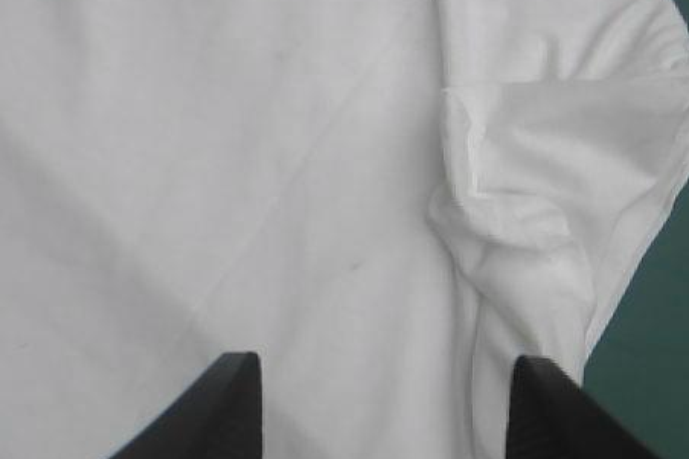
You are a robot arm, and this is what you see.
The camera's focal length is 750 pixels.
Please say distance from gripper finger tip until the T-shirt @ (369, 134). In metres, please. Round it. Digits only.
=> 0.21
